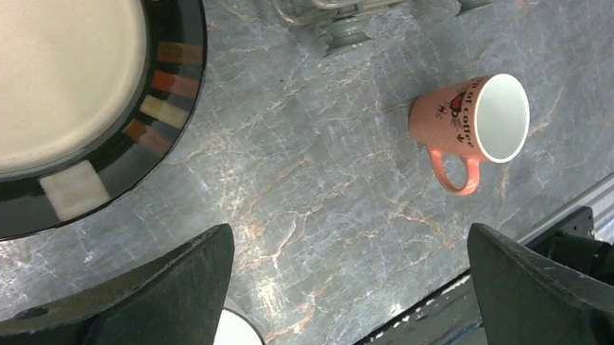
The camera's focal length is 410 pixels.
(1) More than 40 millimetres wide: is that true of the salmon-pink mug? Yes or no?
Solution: yes
